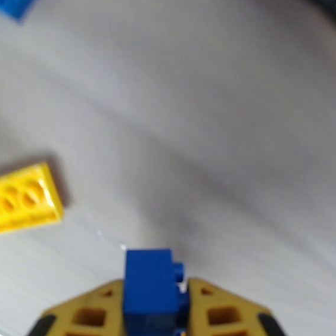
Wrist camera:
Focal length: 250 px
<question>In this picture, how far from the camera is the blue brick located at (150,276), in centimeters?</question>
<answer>~8.5 centimeters.</answer>
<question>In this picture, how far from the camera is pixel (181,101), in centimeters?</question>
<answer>~12.6 centimeters.</answer>
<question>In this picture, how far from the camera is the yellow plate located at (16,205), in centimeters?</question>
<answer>~12.1 centimeters.</answer>
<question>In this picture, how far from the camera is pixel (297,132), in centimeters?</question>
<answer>~13.7 centimeters.</answer>
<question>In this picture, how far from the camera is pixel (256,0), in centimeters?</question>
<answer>~11.5 centimeters.</answer>
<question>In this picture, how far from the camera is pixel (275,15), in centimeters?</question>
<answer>~11.8 centimeters.</answer>
